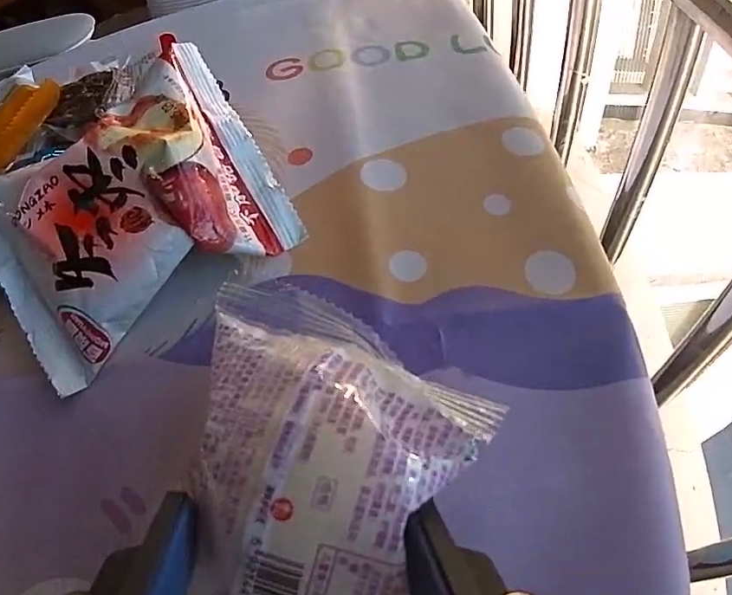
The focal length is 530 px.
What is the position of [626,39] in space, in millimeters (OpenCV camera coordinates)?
(507, -502, 840)

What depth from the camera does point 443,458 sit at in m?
0.108

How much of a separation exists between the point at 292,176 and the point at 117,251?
0.252 feet

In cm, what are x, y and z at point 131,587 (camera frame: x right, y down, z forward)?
(-3.8, 4.7, 7.1)

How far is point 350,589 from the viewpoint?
92 mm

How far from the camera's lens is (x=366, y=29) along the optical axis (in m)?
0.262

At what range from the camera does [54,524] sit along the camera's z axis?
5.36 inches

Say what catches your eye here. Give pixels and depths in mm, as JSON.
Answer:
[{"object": "orange packet", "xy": [17, 116], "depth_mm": 202}]

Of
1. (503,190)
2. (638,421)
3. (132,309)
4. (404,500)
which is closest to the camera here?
(404,500)

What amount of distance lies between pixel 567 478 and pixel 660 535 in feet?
0.111

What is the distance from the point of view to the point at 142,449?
14.8 cm

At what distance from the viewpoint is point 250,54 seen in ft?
0.854

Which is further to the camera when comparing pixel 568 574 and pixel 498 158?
pixel 498 158

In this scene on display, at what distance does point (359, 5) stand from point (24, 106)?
19.1 centimetres

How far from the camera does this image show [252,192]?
182mm

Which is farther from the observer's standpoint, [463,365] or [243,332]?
[463,365]

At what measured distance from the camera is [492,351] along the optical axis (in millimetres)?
156
